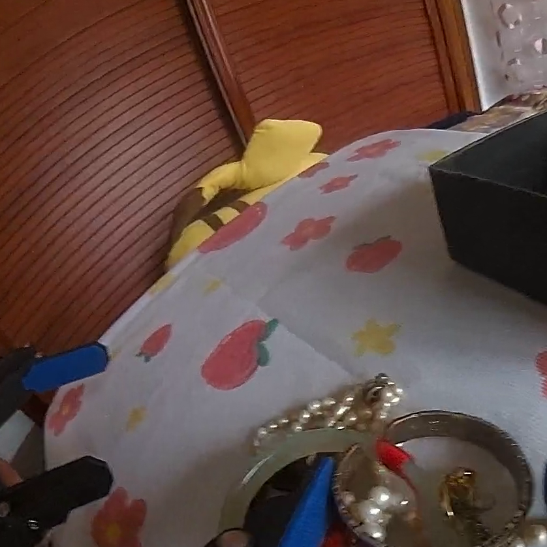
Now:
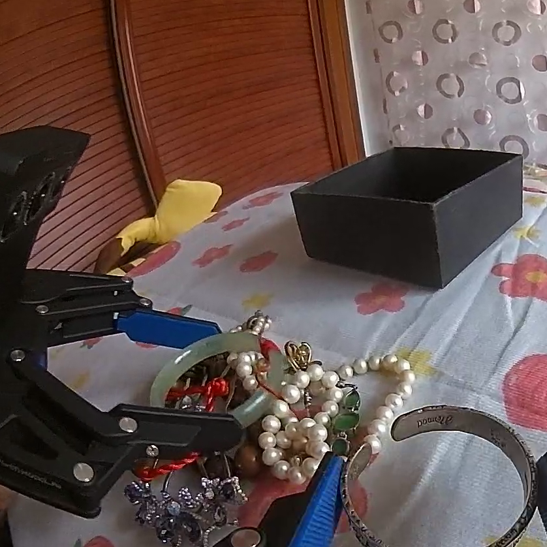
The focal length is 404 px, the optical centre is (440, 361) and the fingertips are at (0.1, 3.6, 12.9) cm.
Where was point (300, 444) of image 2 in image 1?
out of view
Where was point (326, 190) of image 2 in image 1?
[491, 175]
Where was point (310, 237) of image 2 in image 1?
[458, 235]
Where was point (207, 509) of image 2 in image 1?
out of view
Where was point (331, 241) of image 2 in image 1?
[495, 249]
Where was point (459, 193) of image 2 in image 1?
out of view
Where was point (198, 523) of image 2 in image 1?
out of view
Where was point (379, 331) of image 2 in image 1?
out of view
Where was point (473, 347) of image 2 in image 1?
out of view
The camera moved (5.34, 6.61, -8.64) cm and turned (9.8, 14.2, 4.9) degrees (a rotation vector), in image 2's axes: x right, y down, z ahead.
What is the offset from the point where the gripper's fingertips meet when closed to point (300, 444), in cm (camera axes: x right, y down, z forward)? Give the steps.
In image 1: out of view, so can't triangulate
Depth by eye ≈ 15.1 cm
Right of the camera ≈ -5.6 cm
Down from the camera ≈ 3.3 cm
From the fingertips = (right, down, depth) − fingertips = (-5.6, 3.3, 15.1) − (0.1, 3.6, 12.9) = (-5.7, -0.3, 2.2) cm
Between the fingers? no
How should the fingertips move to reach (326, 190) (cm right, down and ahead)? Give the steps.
In image 1: (491, 175)
Lens distortion: too large to triangulate
Depth by eye ≈ 28.5 cm
Right of the camera ≈ -8.9 cm
Down from the camera ≈ -13.2 cm
From the fingertips = (right, down, depth) − fingertips = (-8.9, -13.2, 28.5) − (0.1, 3.6, 12.9) = (-9.0, -16.8, 15.6) cm
Between the fingers? no
